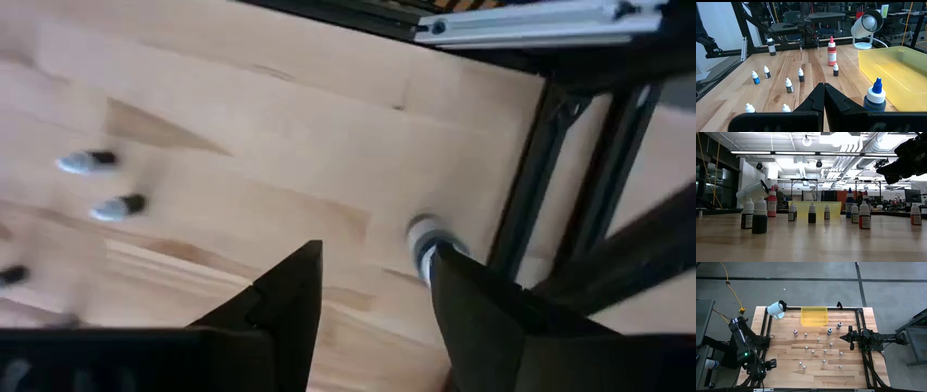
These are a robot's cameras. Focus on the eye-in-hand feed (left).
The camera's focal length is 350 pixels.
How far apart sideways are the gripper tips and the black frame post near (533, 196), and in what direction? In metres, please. 0.134 metres right.
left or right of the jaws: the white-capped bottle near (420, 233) Right.
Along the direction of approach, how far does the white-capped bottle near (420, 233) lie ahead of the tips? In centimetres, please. 16.1 centimetres.
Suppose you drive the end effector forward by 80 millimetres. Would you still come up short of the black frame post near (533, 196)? Yes.
